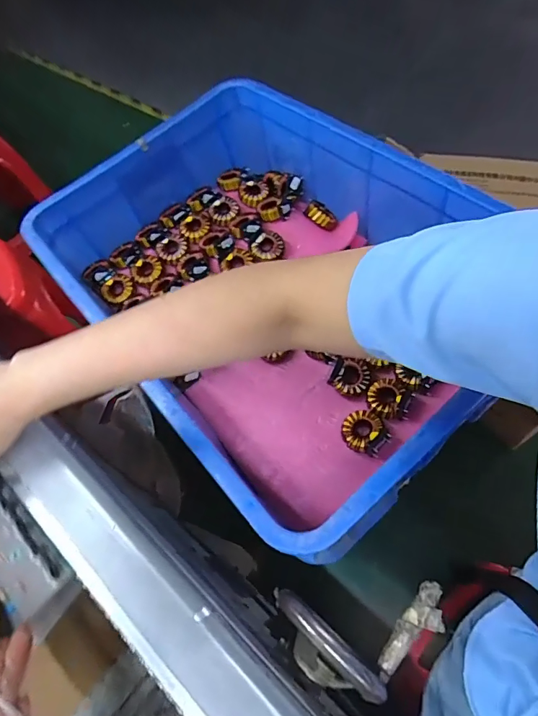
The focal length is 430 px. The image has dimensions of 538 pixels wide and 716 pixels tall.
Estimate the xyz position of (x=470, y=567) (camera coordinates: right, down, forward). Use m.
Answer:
(0.429, 0.446, 0.923)

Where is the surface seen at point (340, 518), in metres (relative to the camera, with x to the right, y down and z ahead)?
(0.057, 0.128, 0.347)

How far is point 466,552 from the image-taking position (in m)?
0.95

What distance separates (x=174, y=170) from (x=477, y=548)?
990 mm

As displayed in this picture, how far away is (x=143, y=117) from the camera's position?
231.2 cm

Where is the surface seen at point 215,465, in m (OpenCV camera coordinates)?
(-0.048, 0.096, 0.386)

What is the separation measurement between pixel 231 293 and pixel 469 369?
0.16m

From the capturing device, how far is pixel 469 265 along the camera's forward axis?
218mm

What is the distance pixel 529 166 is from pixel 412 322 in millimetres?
1143

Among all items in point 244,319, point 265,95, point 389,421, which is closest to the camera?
point 244,319

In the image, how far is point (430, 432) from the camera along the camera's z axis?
14.21 inches

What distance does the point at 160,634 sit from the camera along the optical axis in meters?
0.28

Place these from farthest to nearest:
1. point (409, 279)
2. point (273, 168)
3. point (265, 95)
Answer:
1. point (273, 168)
2. point (265, 95)
3. point (409, 279)

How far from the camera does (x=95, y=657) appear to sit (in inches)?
15.13

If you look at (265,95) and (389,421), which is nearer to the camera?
(389,421)

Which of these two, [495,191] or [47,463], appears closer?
[47,463]

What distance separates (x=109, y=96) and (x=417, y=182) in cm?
239.7

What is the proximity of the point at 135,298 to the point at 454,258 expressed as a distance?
0.53m

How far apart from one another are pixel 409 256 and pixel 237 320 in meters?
0.12

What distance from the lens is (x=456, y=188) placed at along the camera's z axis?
0.50 metres

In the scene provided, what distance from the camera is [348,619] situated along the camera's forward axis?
2.946ft

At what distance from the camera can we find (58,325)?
95.2cm

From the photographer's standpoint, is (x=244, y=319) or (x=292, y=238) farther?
(x=292, y=238)
